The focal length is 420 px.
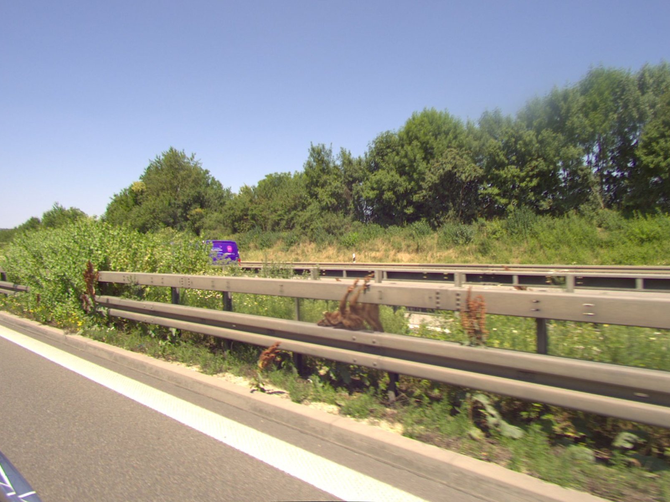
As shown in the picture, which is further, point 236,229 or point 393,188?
point 236,229

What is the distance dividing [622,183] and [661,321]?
2812cm

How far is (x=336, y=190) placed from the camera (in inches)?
1536

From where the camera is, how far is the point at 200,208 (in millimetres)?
56461

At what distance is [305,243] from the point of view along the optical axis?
38469 millimetres

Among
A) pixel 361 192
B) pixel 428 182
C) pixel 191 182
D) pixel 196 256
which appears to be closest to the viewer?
pixel 196 256

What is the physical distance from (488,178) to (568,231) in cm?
684

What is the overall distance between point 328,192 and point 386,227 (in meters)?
8.15

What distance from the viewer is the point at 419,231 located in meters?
30.9

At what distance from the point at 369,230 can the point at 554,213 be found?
1326 centimetres

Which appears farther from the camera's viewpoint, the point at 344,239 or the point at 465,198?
the point at 344,239

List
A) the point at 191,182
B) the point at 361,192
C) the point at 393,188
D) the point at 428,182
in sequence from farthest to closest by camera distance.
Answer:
the point at 191,182 > the point at 361,192 > the point at 393,188 > the point at 428,182

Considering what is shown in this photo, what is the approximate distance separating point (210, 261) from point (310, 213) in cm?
3103

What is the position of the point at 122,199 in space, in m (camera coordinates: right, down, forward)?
(-35.07, -8.28, 68.17)

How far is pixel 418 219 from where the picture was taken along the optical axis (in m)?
34.2

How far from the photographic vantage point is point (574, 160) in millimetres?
25568

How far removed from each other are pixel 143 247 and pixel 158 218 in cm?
5779

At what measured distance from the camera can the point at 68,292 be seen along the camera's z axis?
25.8 ft

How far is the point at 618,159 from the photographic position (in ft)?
84.0

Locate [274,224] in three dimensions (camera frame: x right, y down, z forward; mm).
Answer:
(-6272, -2694, 42807)

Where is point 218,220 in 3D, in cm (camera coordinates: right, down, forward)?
(-1471, -381, 5251)

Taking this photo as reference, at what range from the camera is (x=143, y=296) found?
900 centimetres

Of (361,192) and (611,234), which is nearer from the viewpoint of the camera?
(611,234)
